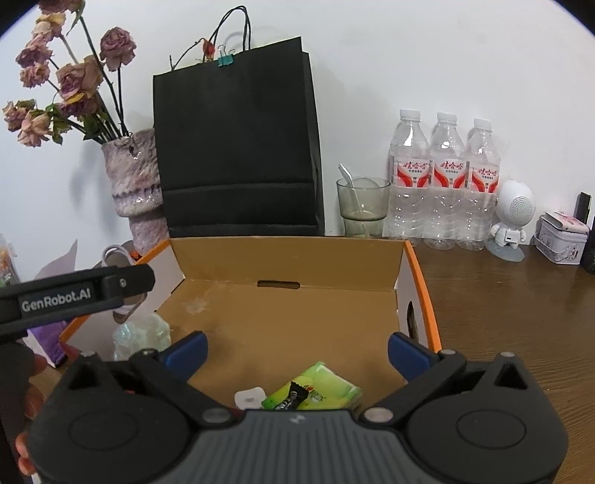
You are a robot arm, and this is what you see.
(1) How far from the camera would you say pixel x=446, y=246 is?
A: 1250mm
B: 436mm
C: 619mm
D: 880mm
Solution: B
(2) Is pixel x=308, y=332 more than 700mm from where the picture was taken?
A: Yes
B: No
Solution: B
(3) closer to camera: pixel x=512, y=406 or pixel x=421, y=129?
A: pixel x=421, y=129
B: pixel x=512, y=406
Solution: B
(4) distance camera pixel x=504, y=125
A: 1322mm
B: 838mm
C: 531mm
D: 336mm
Solution: D
(5) Let me know the depth of pixel x=211, y=304.
A: 349mm
B: 695mm
Solution: A
(6) how far pixel x=514, y=321 from pixel x=446, y=246
A: 387mm
B: 203mm
C: 736mm
Solution: B
(7) Now find how far pixel x=211, y=304 is from pixel x=421, y=129.
A: 403mm
B: 1522mm
C: 628mm
D: 977mm
Solution: A
